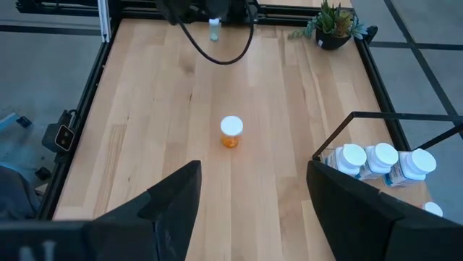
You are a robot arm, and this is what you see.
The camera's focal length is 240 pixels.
Relative to the gripper, is the white medicine bottle @ (346,159) on the left? Reply YES or NO.
=> NO
In 3D, how far are the fingertips from the white-capped orange bottle @ (232,122)?
=> around 0.37 meters
In the direction the gripper is pointing, how far off is the white medicine bottle @ (346,159)?
=> around 0.25 meters
